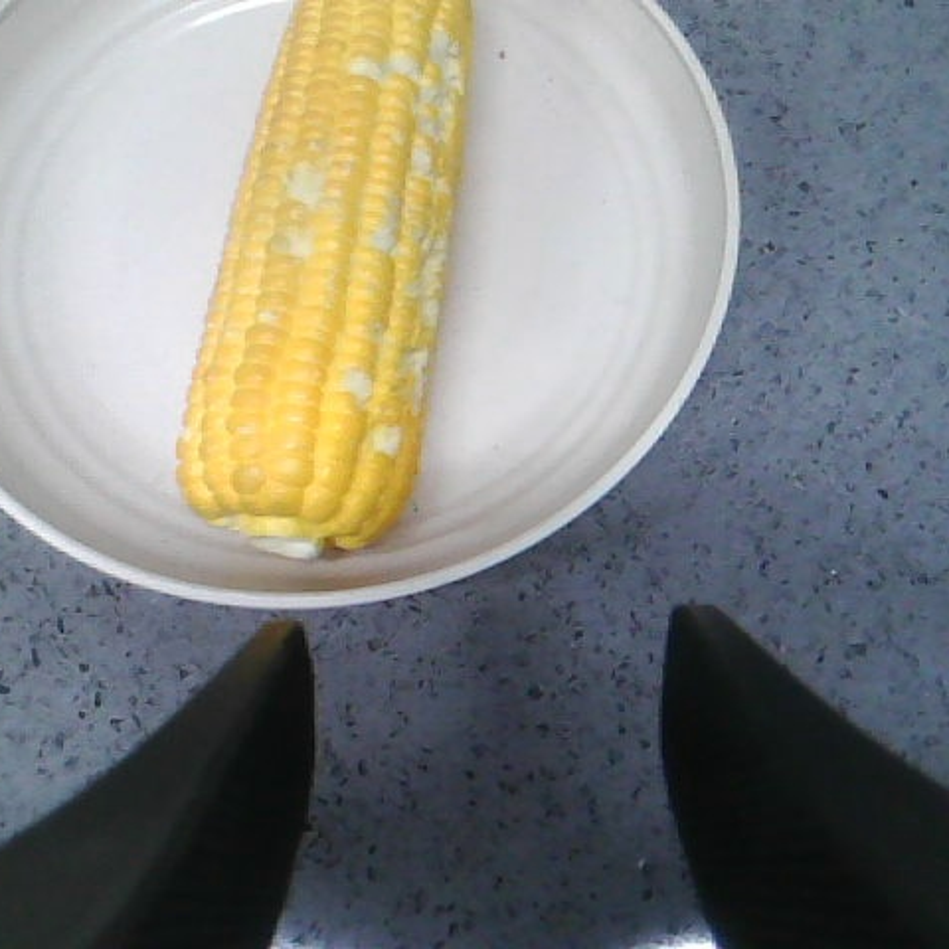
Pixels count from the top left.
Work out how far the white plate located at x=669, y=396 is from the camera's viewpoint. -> 206 millimetres, roughly.
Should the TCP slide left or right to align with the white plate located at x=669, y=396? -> For the white plate located at x=669, y=396, it's right.
